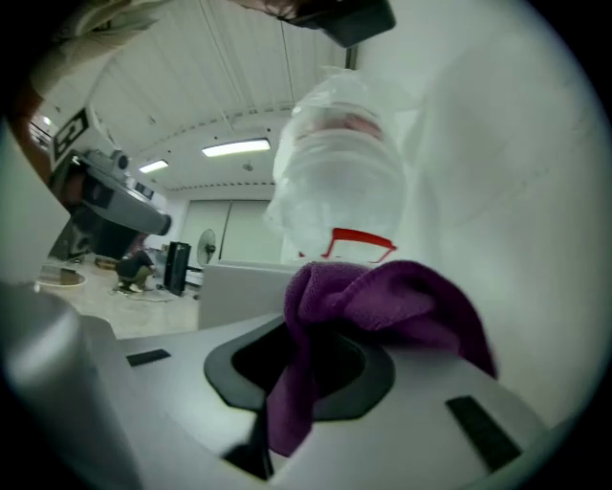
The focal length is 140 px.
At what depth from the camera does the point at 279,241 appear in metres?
3.580

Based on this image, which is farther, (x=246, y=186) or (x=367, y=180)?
(x=246, y=186)

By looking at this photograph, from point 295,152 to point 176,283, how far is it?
3.569 meters

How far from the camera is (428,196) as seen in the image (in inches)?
11.03

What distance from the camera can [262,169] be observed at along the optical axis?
3078mm

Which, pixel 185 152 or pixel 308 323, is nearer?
pixel 308 323

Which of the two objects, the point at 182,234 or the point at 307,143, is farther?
the point at 182,234

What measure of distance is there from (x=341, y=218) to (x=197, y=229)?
501.2 centimetres

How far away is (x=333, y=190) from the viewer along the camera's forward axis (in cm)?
19.8

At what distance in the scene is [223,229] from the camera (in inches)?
148.92

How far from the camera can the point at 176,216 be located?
386.0cm

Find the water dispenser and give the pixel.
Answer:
[239, 292]

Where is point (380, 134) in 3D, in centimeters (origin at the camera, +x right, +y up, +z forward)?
(13.4, 19.8, 21.0)

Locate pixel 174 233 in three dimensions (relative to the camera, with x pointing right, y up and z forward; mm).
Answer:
(-4285, 339, 3749)

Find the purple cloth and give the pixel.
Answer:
(382, 297)

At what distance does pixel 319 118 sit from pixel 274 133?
2.458 meters

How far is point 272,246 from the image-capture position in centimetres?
357.7

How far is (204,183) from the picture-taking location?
3664 millimetres

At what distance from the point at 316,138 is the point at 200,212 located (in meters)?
5.116
